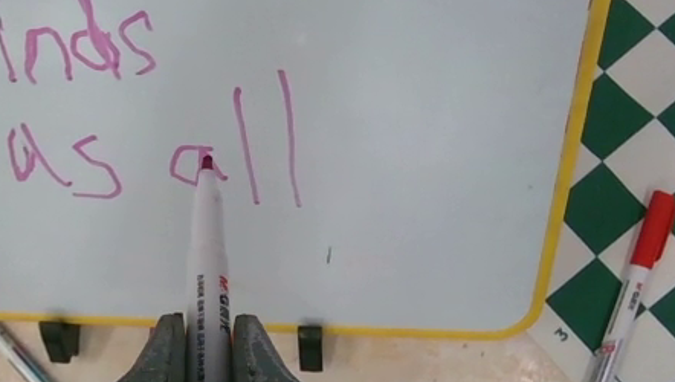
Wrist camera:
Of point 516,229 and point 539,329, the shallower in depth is point 516,229.
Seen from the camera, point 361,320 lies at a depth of 353 millimetres.
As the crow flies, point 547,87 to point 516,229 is 70 millimetres.
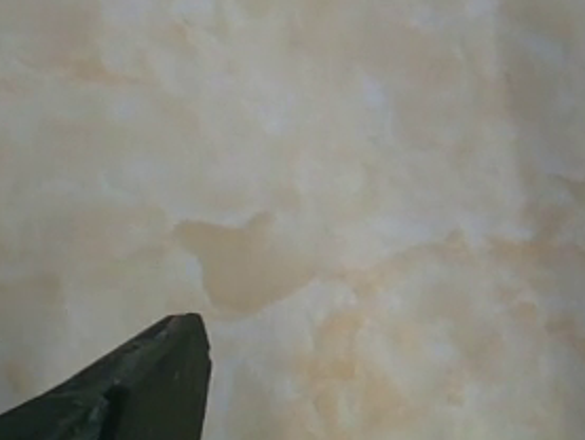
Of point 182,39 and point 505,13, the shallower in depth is point 182,39.
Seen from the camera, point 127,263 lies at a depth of 241 millimetres.
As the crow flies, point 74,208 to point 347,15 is 117 millimetres.
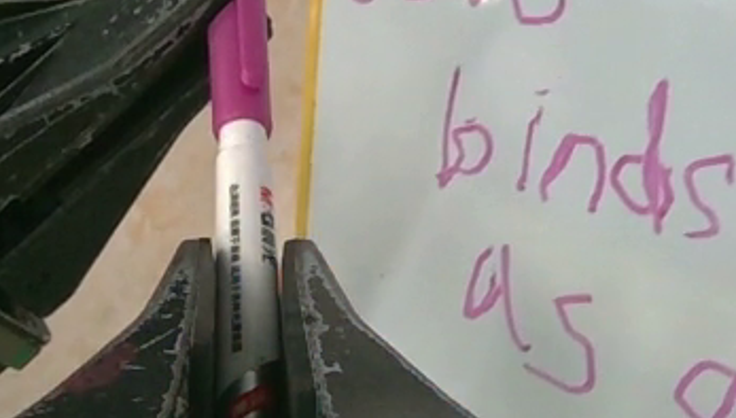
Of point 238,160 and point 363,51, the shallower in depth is point 238,160.
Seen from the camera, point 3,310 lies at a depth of 189 millimetres.
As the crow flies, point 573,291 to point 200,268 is 220 millimetres.
